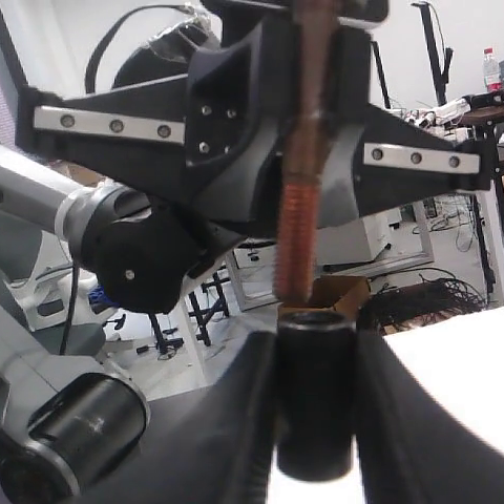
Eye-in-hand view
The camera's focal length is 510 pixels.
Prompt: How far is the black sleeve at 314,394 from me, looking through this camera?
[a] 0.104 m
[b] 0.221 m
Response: a

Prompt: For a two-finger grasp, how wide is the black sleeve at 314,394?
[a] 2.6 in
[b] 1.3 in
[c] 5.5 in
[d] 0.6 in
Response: d

